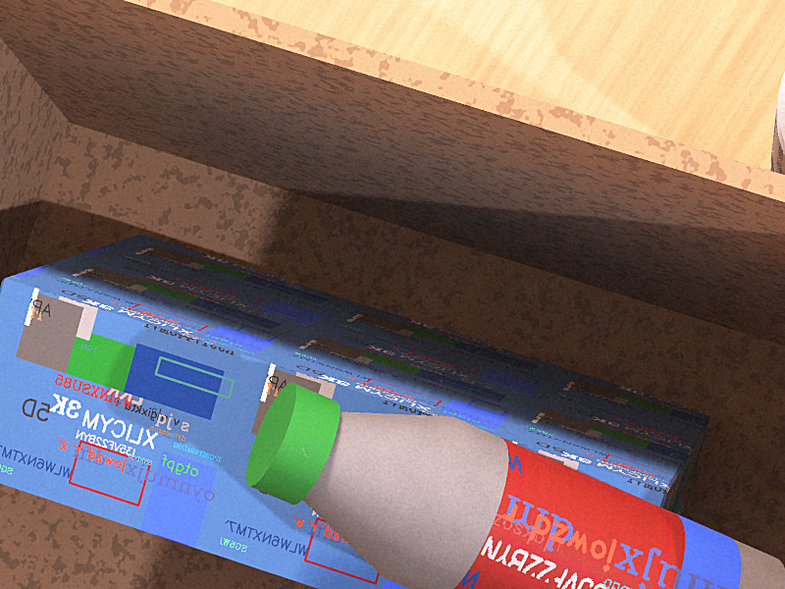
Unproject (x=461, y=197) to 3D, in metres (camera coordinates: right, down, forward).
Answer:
(0.021, -0.030, 0.978)

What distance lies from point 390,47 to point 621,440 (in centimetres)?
20.3

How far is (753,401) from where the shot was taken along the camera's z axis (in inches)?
41.05

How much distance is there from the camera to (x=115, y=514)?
90.8 centimetres

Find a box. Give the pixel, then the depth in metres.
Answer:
(200, 368), 0.899 metres

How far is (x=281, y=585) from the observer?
1046 mm

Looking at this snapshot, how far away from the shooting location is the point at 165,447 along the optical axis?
904 mm

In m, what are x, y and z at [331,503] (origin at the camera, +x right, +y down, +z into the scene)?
(-0.016, 0.055, 0.847)

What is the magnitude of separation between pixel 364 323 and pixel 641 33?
0.148m

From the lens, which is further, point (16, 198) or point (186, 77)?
point (16, 198)

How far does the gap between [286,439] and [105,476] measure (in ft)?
0.292

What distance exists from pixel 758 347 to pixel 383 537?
23.9 cm

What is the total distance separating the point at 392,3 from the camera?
42.56 inches

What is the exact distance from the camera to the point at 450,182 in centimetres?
95.9

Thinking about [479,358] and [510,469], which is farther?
[479,358]

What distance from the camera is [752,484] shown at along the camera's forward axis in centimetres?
103.8

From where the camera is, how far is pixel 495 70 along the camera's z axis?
1074 mm

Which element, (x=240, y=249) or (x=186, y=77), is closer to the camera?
(x=186, y=77)
